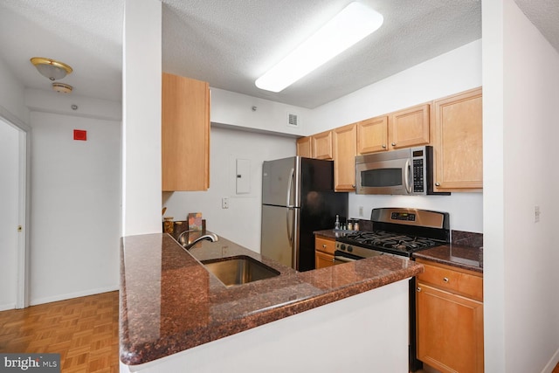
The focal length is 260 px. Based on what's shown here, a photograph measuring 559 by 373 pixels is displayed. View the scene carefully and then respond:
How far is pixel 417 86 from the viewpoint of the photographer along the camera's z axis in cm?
247

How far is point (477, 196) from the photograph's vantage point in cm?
216

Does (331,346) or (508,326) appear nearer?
(331,346)

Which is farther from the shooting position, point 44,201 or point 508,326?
point 44,201

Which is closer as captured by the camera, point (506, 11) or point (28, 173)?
point (506, 11)

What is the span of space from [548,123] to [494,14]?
41.0 inches

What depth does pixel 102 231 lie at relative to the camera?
11.5ft

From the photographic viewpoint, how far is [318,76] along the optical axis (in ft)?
8.68

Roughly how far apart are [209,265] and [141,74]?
1.18 m

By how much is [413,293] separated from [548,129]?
157cm

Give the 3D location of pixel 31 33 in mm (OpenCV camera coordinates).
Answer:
(-1813, -1115, 1931)

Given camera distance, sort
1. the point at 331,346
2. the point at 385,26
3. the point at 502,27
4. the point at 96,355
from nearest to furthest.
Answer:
1. the point at 331,346
2. the point at 502,27
3. the point at 385,26
4. the point at 96,355

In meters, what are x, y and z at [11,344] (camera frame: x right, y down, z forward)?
(-2.35, 1.39, 2.32)

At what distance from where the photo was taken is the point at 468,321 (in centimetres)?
170

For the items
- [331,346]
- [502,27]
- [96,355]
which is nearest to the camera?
[331,346]

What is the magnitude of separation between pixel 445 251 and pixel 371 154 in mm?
1109

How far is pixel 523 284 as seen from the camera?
1628mm

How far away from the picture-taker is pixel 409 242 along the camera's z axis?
227cm

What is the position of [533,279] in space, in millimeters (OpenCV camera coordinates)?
(1663, 607, 1734)

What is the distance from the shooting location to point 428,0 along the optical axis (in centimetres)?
162

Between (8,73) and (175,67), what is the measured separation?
5.24 ft

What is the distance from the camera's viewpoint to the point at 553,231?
79.3 inches

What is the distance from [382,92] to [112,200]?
361 cm
